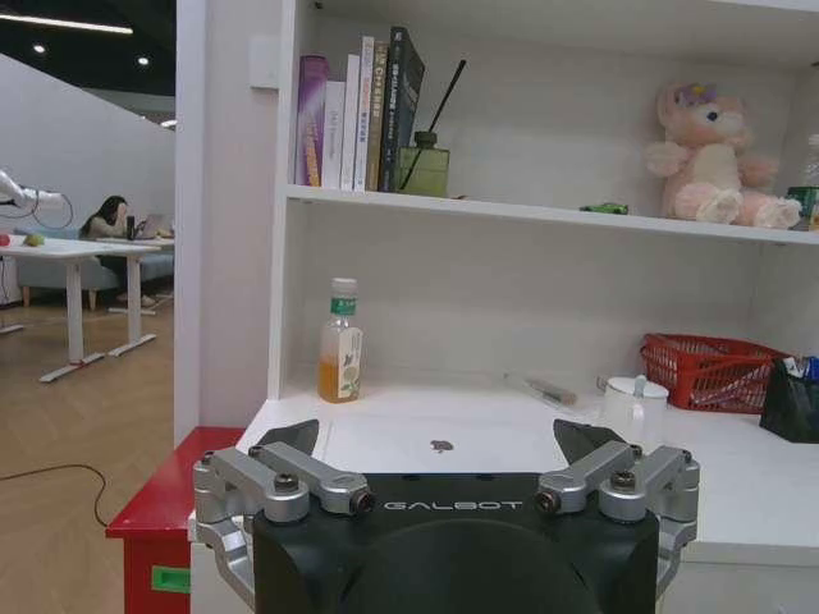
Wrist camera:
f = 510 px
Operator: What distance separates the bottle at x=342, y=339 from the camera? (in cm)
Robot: 81.3 cm from the camera.
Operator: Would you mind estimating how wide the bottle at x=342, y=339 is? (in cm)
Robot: 6.7 cm or so.
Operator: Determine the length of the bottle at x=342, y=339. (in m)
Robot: It comes to about 0.204 m.
